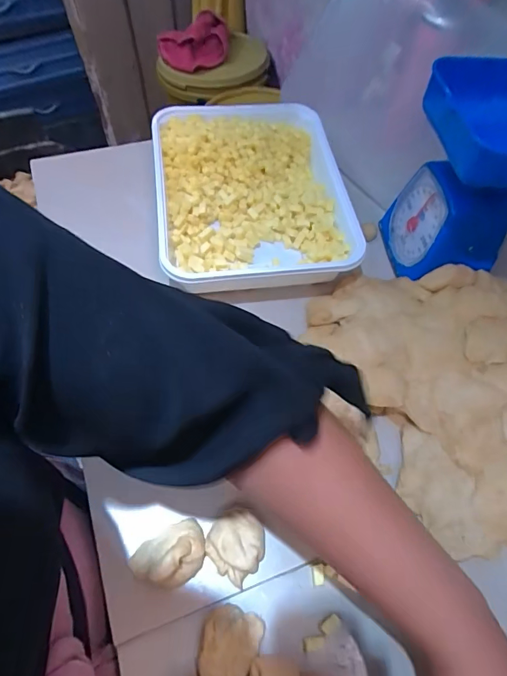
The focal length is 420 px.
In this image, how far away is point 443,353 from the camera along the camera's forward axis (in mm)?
429

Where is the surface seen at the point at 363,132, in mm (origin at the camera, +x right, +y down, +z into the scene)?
(162, -303, 624)

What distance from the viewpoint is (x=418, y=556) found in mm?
268

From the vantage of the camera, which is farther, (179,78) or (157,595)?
(179,78)

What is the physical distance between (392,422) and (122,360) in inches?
12.24

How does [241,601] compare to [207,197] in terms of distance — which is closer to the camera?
[241,601]

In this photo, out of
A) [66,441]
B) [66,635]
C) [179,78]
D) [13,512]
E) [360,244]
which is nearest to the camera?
[13,512]

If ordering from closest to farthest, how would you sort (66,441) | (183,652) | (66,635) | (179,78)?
(66,441) < (66,635) < (183,652) < (179,78)

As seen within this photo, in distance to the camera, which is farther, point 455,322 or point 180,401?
point 455,322

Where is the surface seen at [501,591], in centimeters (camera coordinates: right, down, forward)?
(20.7, 21.1, 35.3)

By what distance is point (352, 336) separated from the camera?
1.449 feet

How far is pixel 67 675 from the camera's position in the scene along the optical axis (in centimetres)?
26.6

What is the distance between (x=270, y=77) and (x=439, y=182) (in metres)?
0.745

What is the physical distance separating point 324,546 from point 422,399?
0.203m

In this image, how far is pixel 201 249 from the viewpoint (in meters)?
0.516

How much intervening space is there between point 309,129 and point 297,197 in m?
0.121

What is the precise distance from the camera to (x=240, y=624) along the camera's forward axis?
1.051ft

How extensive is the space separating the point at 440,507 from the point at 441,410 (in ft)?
0.292

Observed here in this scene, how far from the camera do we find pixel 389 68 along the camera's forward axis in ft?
1.792

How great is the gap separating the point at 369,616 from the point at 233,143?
0.546 metres

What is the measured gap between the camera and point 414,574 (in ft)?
0.860

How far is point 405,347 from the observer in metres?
0.434

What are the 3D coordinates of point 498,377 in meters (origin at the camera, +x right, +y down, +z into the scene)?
(0.237, 0.039, 0.410)
